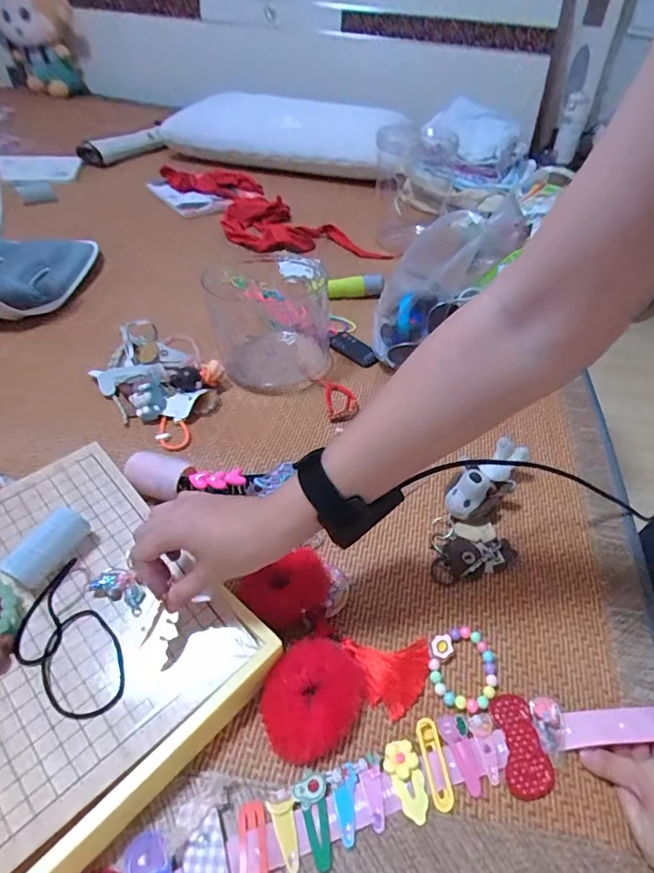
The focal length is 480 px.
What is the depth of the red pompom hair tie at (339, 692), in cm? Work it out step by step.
Edge pixels: (261, 695), (422, 694)
Real size ≈ 13.0 cm
Apparent size = sqrt((422 - 261)^2 + (695 - 694)^2) = 161 px
Depth = focal length * real size / apparent size = 480 * 13.0 / 161 = 38.8 cm
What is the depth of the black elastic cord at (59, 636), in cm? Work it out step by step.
Edge pixels: (41, 592), (105, 713)
Real size ≈ 10.4 cm
Apparent size = sqrt((105 - 41)^2 + (713 - 592)^2) = 137 px
Depth = focal length * real size / apparent size = 480 * 10.4 / 137 = 36.4 cm
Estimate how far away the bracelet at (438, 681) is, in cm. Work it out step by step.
Edge pixels: (463, 626), (463, 712)
Real size ≈ 7.3 cm
Apparent size = 712 - 626 = 86 px
Depth = focal length * real size / apparent size = 480 * 7.3 / 86 = 40.7 cm
